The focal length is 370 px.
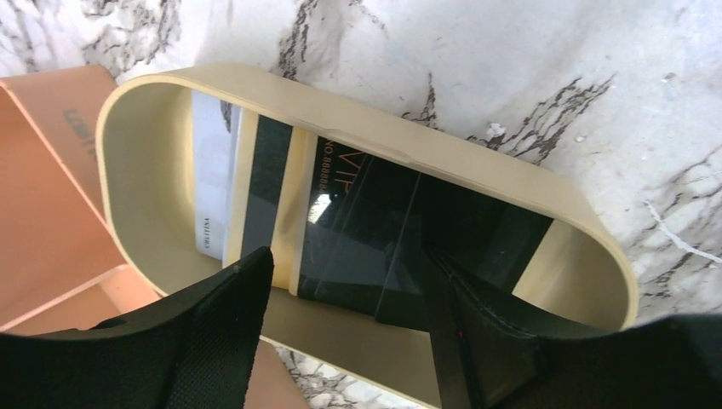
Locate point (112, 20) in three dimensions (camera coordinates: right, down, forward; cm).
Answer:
(-10.7, -8.0, 15.4)

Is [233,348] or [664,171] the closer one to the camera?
[233,348]

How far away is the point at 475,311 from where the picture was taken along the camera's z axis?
83mm

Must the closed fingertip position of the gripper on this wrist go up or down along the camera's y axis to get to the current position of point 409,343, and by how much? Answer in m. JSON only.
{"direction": "down", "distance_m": 0.044}

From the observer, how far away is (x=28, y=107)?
0.14 metres

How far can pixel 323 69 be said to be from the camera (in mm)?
142

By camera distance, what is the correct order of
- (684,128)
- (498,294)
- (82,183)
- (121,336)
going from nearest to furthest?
1. (121,336)
2. (498,294)
3. (684,128)
4. (82,183)

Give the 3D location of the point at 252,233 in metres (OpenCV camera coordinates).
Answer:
(-0.049, 0.011, 0.163)

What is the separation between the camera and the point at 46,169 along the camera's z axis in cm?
18.7

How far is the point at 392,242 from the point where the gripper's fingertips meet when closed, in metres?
0.02

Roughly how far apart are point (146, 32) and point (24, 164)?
3.76 inches

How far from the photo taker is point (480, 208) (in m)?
0.14

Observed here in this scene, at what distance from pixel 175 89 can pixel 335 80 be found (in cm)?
6.1

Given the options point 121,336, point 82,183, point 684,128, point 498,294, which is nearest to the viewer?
point 121,336

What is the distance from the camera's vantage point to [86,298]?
196 millimetres

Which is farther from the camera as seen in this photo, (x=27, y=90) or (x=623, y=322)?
(x=27, y=90)

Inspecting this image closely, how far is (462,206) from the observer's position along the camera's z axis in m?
0.14

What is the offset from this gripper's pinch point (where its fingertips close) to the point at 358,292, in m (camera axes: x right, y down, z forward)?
(0.004, 0.020, 0.019)

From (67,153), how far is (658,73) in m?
0.21

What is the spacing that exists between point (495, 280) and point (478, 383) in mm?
80

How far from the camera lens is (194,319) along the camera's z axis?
0.258 ft

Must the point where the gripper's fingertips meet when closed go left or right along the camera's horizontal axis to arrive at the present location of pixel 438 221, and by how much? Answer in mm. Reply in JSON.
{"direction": "right", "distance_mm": 36}

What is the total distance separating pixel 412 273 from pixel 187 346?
10.1 centimetres

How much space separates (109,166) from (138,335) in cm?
10.3

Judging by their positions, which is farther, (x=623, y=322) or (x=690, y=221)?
(x=690, y=221)

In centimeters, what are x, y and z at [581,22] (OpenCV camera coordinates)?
(6.8, -5.9, 11.5)

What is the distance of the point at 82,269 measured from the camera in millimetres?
183
